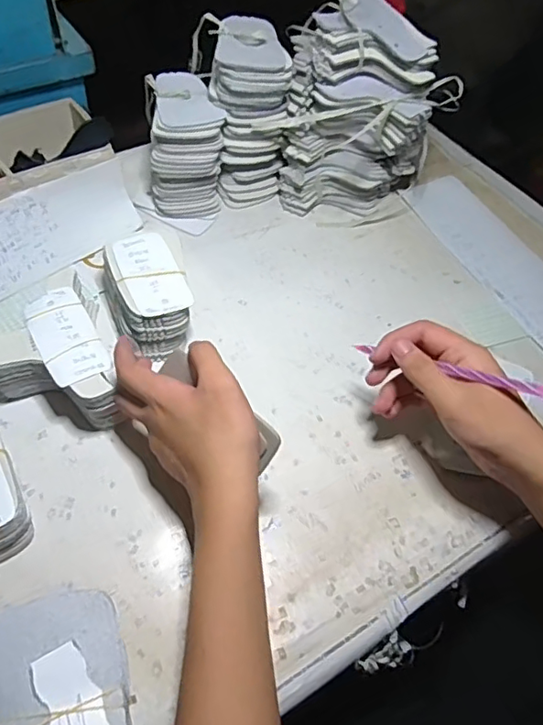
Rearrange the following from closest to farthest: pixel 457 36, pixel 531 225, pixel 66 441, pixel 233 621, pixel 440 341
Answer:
pixel 233 621 < pixel 440 341 < pixel 66 441 < pixel 531 225 < pixel 457 36

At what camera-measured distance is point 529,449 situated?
0.40m

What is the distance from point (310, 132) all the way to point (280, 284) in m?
0.17

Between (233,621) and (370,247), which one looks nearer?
(233,621)

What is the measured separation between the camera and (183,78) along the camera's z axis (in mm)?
615

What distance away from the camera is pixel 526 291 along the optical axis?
0.64 metres

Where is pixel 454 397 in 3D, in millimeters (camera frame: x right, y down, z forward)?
(129, 24, 405)

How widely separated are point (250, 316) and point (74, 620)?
34.6 cm

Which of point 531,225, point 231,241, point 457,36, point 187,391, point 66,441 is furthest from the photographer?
point 457,36

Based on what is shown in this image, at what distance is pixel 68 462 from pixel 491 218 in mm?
574

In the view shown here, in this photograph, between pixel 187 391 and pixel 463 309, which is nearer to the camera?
pixel 187 391

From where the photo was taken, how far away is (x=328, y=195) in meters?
0.69

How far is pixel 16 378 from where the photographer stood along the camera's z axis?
46.8cm

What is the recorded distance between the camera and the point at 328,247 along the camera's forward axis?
2.136 feet

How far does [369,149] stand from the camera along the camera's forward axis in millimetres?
634

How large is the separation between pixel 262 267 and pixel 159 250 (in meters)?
0.13

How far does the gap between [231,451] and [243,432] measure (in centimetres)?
1.6

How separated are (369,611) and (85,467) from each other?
0.831 feet

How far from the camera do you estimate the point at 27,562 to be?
42.3 centimetres

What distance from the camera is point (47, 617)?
0.31 metres

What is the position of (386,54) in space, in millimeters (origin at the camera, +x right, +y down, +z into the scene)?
(115, -308, 547)

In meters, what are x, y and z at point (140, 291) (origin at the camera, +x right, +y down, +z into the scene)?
(-0.121, -0.067, 0.504)

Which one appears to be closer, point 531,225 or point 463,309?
point 463,309
